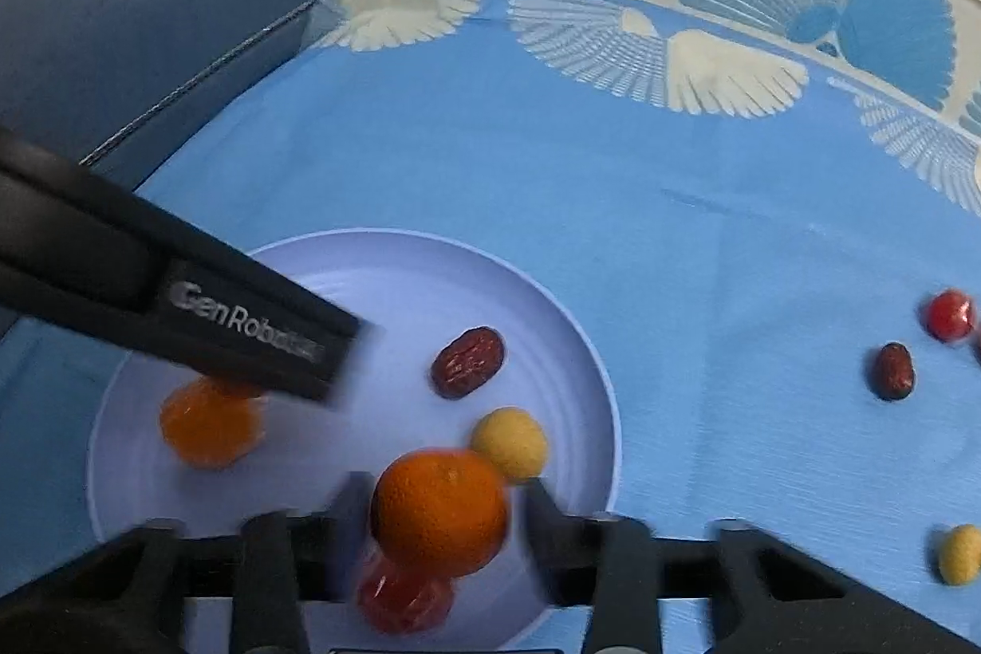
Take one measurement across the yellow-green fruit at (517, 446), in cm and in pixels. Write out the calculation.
True size ~ 2.8 cm
Edges: (483, 417), (543, 468)
Size in the image = sqrt((543 - 483)**2 + (468 - 417)**2) = 79 px
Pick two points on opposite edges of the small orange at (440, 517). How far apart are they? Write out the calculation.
True size ~ 2.7 cm
Edges: (440, 449), (440, 577)
Size in the image = 577 - 449 = 128 px
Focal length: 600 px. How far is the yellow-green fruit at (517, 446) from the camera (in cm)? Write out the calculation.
Depth = focal length * true size / size in the image = 600 * 2.8 / 79 = 21.3 cm
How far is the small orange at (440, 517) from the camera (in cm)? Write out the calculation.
Depth = focal length * true size / size in the image = 600 * 2.7 / 128 = 12.7 cm
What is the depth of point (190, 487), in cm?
20.9
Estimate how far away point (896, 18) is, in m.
0.35
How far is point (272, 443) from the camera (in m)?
0.22
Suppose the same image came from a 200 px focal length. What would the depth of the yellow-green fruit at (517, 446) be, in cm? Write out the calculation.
Depth = focal length * true size / size in the image = 200 * 2.8 / 79 = 7.1 cm
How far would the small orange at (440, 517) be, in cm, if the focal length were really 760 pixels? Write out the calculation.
Depth = focal length * true size / size in the image = 760 * 2.7 / 128 = 16.0 cm
